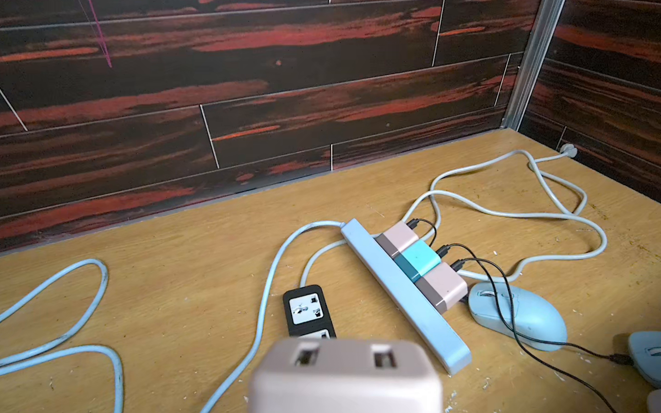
[request] What's the distance between the long blue power strip at 406,298 and the pale blue mouse at 519,313 in inches?
[reply] Around 4.9 inches.
[request] Estimate depth: the long blue power strip at 406,298. Report lengths in inches.
[reply] Around 13.2 inches.
[request] Give me the direct distance from the spot at 545,292 to the spot at 654,395. Report lengths in inches.
[reply] Around 5.3 inches.
